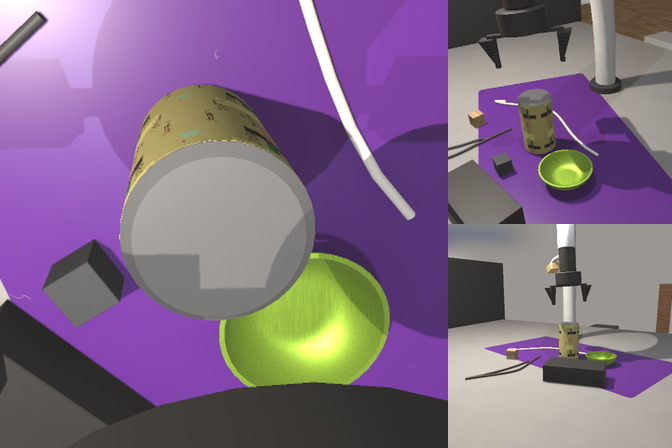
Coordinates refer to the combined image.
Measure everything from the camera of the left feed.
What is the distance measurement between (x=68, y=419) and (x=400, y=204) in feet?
0.72

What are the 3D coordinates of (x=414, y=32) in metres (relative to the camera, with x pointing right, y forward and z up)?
(0.097, 0.282, 0.097)

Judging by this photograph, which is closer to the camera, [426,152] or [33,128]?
[33,128]

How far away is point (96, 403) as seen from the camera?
12.33 inches

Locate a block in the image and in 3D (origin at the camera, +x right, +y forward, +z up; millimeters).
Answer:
[84, 284], at (-73, 287, -31)

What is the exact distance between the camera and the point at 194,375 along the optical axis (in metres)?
0.35

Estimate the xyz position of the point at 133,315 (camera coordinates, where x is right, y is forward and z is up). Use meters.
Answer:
(-0.054, 0.331, -0.055)

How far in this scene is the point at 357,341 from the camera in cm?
33.3

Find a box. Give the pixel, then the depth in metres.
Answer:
(46, 386), 0.293 metres

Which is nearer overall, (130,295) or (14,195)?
(14,195)

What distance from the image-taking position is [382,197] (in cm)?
31.6

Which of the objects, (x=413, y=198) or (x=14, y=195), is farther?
(x=413, y=198)

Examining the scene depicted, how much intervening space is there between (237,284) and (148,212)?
40 millimetres

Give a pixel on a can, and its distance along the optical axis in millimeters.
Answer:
[212, 209], 178 millimeters

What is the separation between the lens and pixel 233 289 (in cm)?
19.0

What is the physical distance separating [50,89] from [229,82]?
9.0 cm

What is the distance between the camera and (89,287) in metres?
0.29

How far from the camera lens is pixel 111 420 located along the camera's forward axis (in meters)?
0.31

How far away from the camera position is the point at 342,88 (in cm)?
28.9

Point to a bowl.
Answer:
(312, 328)

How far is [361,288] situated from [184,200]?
17.6 cm
